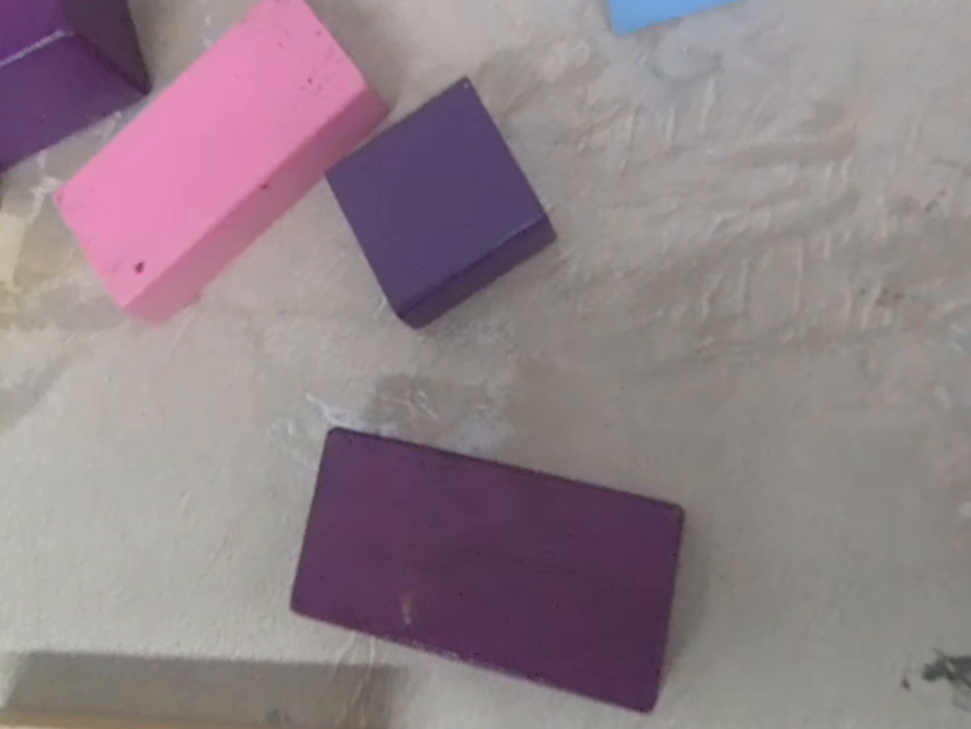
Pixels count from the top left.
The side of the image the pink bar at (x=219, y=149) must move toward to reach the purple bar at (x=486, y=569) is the right.
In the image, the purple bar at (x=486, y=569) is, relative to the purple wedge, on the right.
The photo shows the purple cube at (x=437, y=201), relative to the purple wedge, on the right.
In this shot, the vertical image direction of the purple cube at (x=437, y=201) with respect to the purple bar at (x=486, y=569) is up.
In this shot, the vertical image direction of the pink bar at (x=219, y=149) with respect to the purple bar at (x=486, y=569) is up.
